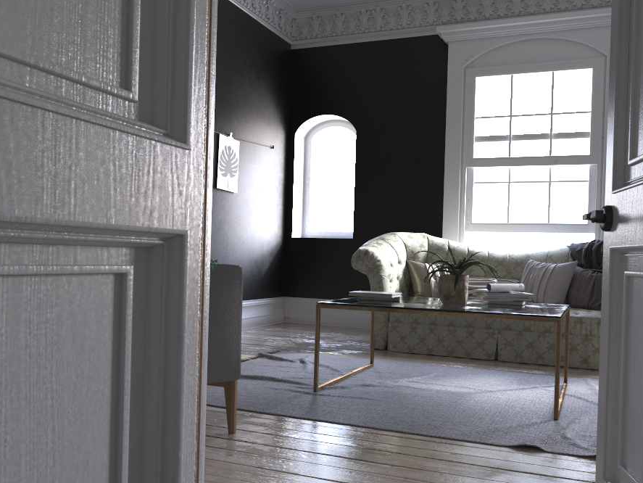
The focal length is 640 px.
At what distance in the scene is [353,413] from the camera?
11.3 ft

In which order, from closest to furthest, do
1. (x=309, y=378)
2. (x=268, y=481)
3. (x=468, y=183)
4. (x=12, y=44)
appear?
1. (x=12, y=44)
2. (x=268, y=481)
3. (x=309, y=378)
4. (x=468, y=183)

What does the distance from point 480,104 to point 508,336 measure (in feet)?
9.58

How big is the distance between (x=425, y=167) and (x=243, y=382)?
4118 millimetres

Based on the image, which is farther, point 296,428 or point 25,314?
point 296,428

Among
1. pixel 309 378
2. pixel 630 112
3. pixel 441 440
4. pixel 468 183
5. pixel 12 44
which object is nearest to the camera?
pixel 12 44

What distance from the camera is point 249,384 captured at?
417 cm

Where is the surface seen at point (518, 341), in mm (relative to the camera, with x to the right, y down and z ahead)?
(1681, 849, 5409)

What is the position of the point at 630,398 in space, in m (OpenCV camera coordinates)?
(0.85, 0.43, 1.72)

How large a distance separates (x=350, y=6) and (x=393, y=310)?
5.17 metres

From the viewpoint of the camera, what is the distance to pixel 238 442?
2.89m

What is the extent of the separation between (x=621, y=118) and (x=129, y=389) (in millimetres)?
1551

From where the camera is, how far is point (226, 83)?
688 cm

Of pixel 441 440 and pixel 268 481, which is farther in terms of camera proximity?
pixel 441 440

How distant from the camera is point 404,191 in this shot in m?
7.59

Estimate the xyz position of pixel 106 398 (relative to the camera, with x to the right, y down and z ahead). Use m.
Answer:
(-0.37, 0.27, 1.12)

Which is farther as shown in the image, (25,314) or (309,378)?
(309,378)

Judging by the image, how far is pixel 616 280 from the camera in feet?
6.10

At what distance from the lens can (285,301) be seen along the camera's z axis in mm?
8147

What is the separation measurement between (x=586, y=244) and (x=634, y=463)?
4.90 m

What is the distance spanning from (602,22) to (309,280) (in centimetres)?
434

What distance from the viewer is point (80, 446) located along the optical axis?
106cm

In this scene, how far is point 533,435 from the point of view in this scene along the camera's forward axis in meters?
3.08
